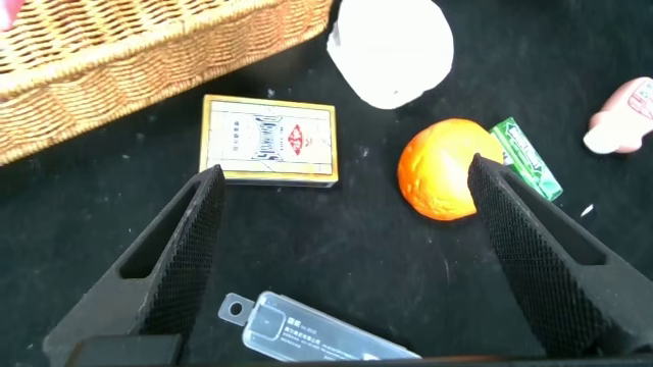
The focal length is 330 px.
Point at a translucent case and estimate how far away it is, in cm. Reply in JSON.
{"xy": [317, 331], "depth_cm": 21.3}
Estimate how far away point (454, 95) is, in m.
0.307
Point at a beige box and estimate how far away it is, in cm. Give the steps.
Location: (269, 140)
Edges: (201, 137), (336, 146)
Apparent size = sqrt((336 - 201)^2 + (146 - 137)^2) = 135 px
Real size: about 9.5 cm
Distance from the camera = focal length * real size / apparent size = 330 * 9.5 / 135 = 23.2 cm
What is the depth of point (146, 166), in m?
0.228
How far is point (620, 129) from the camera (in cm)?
31.6
